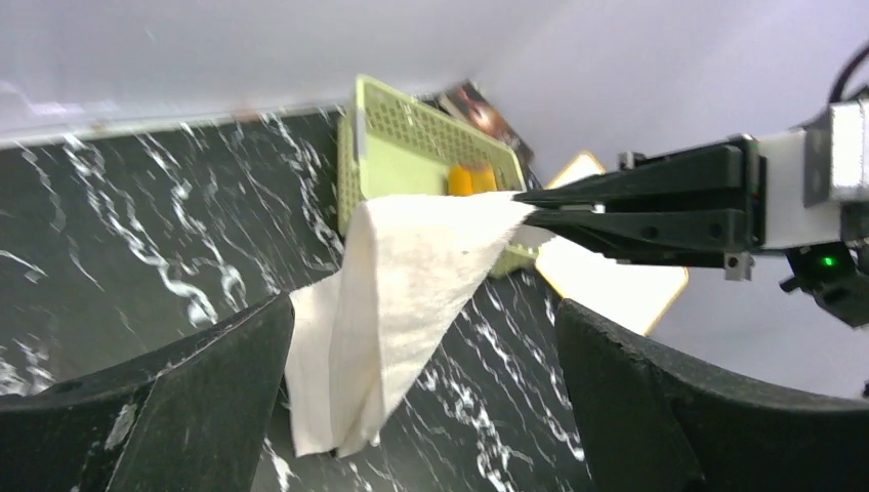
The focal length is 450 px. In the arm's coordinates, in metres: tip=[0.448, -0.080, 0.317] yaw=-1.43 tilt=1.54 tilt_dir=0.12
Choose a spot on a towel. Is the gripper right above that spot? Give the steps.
Towel: at (426, 241)
Where the gripper would land: (196, 463)
Gap right in the picture ≈ 0.032 m
Gap up in the picture ≈ 0.070 m
Picture right, in the arm's axes = (cos(yaw), sin(yaw)) = (cos(-1.43), sin(-1.43)) = (0.140, -0.990)
Picture up, in the arm's axes = (-sin(yaw), cos(yaw)) = (0.990, 0.140)
Move = gap right · picture right + gap up · picture up = 0.032 · (0.140, -0.990) + 0.070 · (0.990, 0.140) = (0.074, -0.022) m
New position = tip + move = (0.448, -0.080) + (0.074, -0.022) = (0.522, -0.102) m
Distance to move = √(0.074² + (-0.022)²) = 0.077 m
Lined up (within 0.02 m)? 0.077 ≥ 0.02, so no
